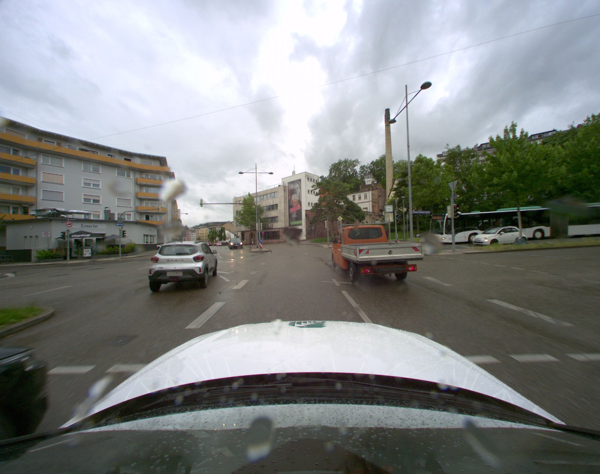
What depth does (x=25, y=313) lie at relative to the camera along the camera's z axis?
4.38m

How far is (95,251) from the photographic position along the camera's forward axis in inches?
1003

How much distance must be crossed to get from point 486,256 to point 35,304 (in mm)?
17069

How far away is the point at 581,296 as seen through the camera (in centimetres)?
508

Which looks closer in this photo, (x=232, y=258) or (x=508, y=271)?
(x=508, y=271)

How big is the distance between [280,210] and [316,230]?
12.1 metres

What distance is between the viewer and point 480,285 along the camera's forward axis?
6434 mm

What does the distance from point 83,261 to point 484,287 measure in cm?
3197

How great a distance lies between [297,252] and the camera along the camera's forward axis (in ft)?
66.1

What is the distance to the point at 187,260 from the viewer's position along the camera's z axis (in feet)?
21.1

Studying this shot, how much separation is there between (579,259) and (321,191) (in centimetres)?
3444

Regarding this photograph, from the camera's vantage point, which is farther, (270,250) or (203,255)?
(270,250)

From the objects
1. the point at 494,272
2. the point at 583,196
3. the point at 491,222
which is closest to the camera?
the point at 494,272

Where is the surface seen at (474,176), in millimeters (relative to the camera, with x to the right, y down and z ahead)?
(13553, -4642, 17906)

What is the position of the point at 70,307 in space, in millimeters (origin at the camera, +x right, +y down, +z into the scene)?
(-5433, 1637, 5206)

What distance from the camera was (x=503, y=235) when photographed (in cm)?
1760

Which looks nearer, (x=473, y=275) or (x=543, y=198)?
(x=473, y=275)

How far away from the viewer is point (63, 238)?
2276 centimetres

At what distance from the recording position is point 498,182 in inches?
585

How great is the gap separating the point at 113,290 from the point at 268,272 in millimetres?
5197

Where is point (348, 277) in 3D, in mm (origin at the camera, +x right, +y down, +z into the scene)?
(1605, 1510, 8175)

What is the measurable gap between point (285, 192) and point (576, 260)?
53.8m

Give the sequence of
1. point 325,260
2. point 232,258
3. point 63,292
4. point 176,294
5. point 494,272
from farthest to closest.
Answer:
point 232,258 > point 325,260 > point 494,272 > point 63,292 > point 176,294
